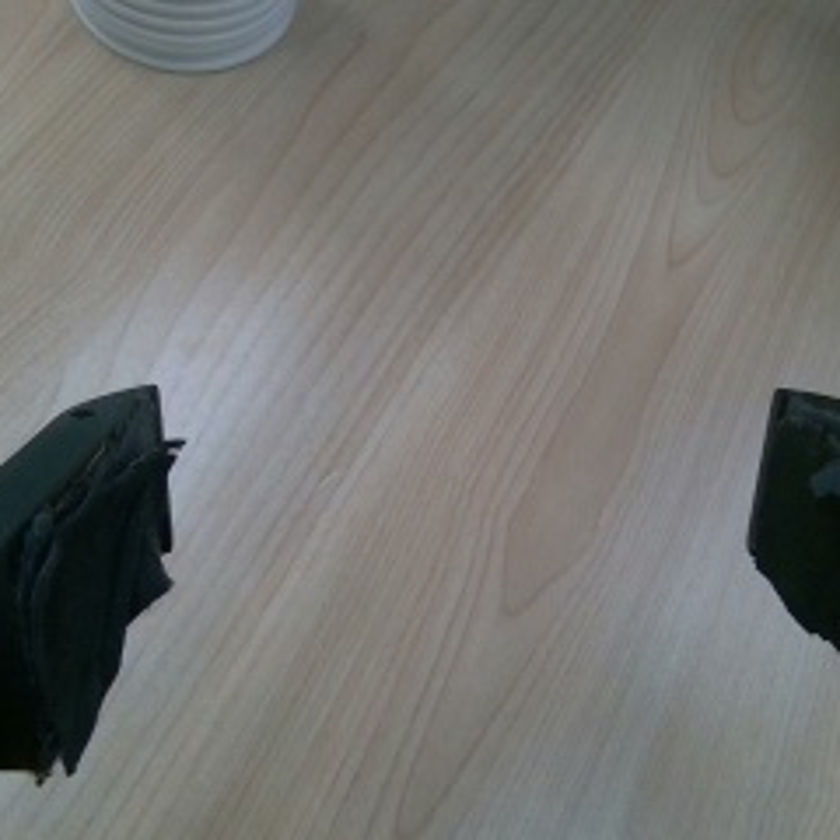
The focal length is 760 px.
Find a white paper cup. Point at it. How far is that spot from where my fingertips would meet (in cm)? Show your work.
Where the fingertips would meet: pixel (453, 463), depth ≈ 11.2 cm
White paper cup: pixel (187, 36), depth ≈ 22.6 cm
Ahead = object depth - fingertip depth = 22.6 - 11.2 = 11.4 cm
Right of the fingertips ≈ -6.9 cm
Down from the fingertips ≈ -12.1 cm
Total distance = sqrt(ahead^2 + right^2 + down^2) = sqrt(11.4^2 + (-6.9)^2 + (-12.1)^2) = 18.0 cm
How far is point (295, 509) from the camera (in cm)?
19.3
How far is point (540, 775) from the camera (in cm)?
17.9
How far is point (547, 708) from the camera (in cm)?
18.6
